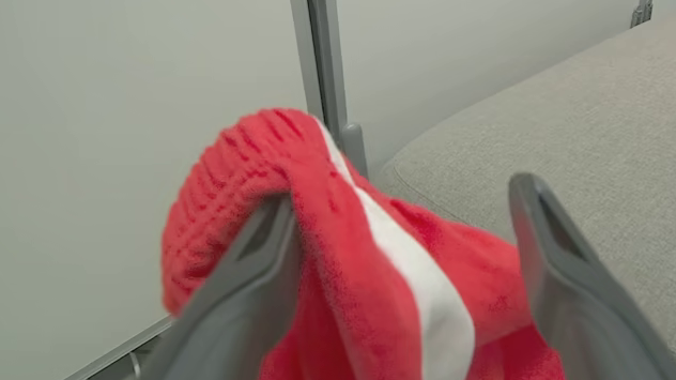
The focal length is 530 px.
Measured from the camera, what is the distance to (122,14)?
0.59 metres

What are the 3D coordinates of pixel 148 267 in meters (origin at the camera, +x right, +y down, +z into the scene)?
(-0.245, 0.099, 0.747)

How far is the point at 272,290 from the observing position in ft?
0.28

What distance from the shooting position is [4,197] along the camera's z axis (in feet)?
1.99

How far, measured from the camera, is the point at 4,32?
54.1 cm

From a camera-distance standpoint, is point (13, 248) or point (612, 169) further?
point (13, 248)

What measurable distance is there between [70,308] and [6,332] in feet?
0.22

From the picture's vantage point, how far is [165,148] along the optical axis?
69.2 cm

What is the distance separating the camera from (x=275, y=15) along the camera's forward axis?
0.70 meters

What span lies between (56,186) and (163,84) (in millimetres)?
161

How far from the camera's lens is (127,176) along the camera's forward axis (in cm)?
67.9

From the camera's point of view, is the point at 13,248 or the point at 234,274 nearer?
the point at 234,274

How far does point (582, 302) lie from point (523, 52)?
44.10 inches

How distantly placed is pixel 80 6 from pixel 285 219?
1.874 feet

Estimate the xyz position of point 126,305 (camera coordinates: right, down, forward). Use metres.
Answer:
(-0.274, 0.151, 0.757)

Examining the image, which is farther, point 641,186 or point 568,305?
point 641,186

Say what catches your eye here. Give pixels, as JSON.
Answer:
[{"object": "garment", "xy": [385, 317]}]

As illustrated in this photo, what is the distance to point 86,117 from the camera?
2.039ft
